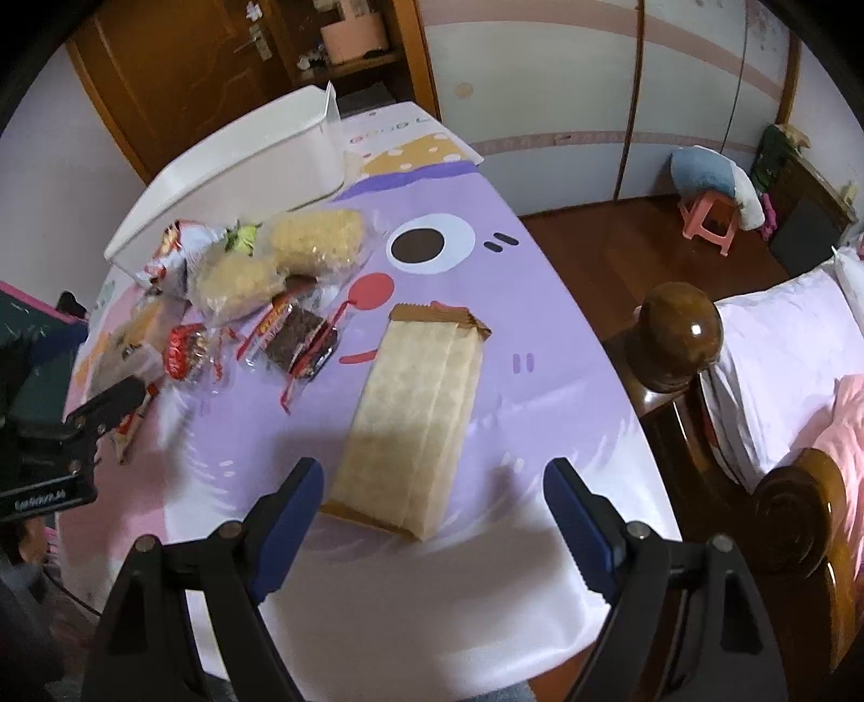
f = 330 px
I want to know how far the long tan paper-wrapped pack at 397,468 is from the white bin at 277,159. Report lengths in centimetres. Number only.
28.0
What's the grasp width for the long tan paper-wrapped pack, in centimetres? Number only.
5.7
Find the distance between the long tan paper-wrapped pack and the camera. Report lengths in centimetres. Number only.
15.1
